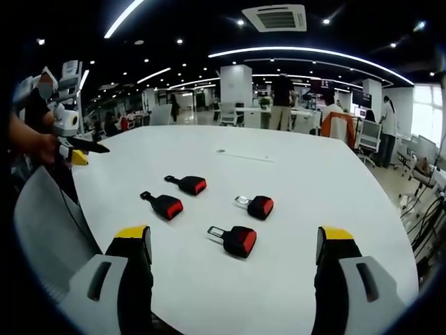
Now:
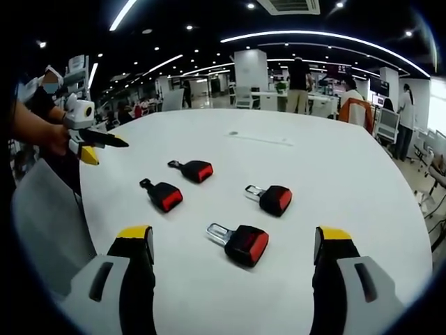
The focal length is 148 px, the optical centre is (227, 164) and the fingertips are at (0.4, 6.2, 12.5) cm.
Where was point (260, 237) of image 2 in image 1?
[250, 234]
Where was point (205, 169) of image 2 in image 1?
[200, 183]
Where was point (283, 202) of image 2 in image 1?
[266, 209]
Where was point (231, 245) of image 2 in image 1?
[227, 241]
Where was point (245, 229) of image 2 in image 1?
[238, 229]
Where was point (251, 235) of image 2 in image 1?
[243, 232]
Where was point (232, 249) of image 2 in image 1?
[229, 243]
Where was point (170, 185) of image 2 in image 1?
[171, 197]
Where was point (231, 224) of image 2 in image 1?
[226, 226]
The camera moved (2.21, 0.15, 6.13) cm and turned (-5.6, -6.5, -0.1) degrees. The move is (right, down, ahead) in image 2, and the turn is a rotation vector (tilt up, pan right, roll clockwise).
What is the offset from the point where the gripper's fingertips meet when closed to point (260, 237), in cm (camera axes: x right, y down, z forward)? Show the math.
Match in image 1: (250, 234)
Lens distortion: small
Without the rotation = (250, 234) rotated by (5.6, 6.5, 0.1) degrees = (266, 218)
Shift in y = 218 - 237 = -19 px
Pixels from centre = 218 - 164 = 54 px
Depth = (focal length * move down - pixels from centre * move ahead) / shift = (148 * 0.15 - 54 * 6.13) / (-19) = (22.2 - 331.02) / (-19) = -308.82 / (-19) = 16.3 cm
Right of the camera ~ 4.1 cm
Down from the camera ~ 9.0 cm
From the fingertips = (right, down, depth) - fingertips = (4.1, 9.0, 16.3) - (0.4, 6.2, 12.5) = (3.7, 2.8, 3.8) cm
Between the fingers? no
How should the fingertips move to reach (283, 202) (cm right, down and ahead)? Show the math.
Match in image 1: (266, 209)
Lens distortion: small
Without the rotation = (266, 209) rotated by (5.6, 6.5, 0.1) degrees = (283, 195)
Shift in y = 195 - 202 = -7 px, too small to triangulate
Depth by eye ~ 22.7 cm
Right of the camera ~ 9.2 cm
Down from the camera ~ 6.4 cm
From the fingertips = (right, down, depth) - fingertips = (9.2, 6.4, 22.7) - (0.4, 6.2, 12.5) = (8.8, 0.2, 10.2) cm
Between the fingers? no
